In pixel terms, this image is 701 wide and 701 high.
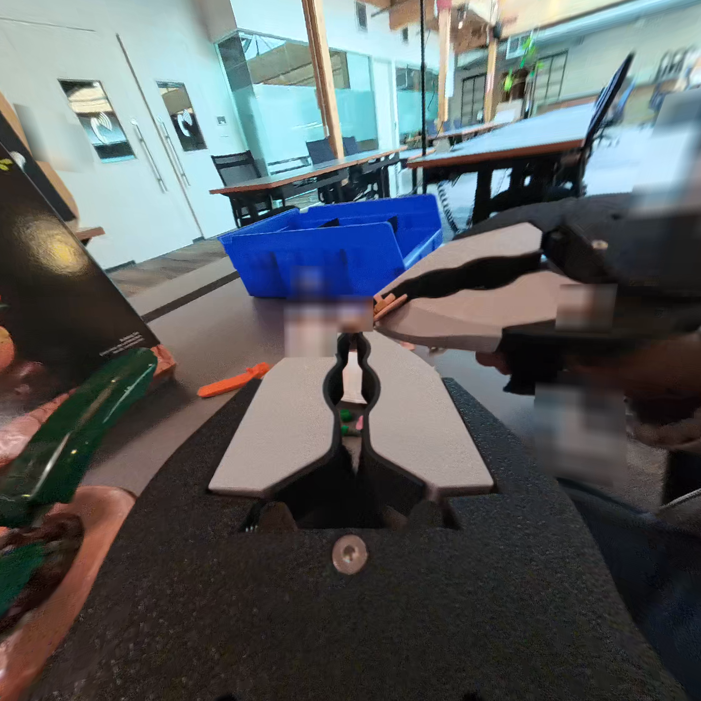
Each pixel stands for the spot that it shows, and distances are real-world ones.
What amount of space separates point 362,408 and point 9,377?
0.880ft

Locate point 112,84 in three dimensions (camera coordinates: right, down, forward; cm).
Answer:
(-287.9, -321.0, 355.4)

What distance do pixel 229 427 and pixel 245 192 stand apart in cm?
274.3

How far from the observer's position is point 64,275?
0.251 meters

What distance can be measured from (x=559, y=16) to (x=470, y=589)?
7.558m

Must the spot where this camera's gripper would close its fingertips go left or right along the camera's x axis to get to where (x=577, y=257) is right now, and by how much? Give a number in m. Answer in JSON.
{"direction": "right", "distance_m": 0.106}

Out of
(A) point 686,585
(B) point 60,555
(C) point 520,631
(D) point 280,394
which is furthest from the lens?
(A) point 686,585

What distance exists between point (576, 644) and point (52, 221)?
388mm

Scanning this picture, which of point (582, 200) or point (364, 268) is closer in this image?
point (582, 200)

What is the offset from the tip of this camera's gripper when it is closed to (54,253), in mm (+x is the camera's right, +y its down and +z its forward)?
(-251, -73, 106)

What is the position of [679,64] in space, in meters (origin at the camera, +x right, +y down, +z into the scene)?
(4.810, -4.186, 4.298)

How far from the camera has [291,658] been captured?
0.039 metres

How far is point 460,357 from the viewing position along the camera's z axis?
0.938 ft

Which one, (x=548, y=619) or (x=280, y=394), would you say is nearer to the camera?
(x=548, y=619)

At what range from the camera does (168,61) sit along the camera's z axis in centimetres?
396.1

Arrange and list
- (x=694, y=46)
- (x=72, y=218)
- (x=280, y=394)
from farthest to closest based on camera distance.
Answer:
(x=694, y=46) → (x=72, y=218) → (x=280, y=394)

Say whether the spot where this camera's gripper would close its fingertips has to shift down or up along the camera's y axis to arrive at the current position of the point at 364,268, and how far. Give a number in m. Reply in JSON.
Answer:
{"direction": "up", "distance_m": 0.096}

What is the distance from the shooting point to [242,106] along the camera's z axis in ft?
15.563

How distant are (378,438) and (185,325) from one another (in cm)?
46.5

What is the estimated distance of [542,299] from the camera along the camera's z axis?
124mm

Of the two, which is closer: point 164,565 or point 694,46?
point 164,565

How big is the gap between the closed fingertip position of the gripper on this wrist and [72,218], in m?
0.393

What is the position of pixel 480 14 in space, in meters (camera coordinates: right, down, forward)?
(2.174, -5.619, 4.912)

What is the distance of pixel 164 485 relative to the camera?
0.065 meters

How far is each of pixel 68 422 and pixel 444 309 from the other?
0.556 feet

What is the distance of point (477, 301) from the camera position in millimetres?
129

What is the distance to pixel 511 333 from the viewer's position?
0.118 metres
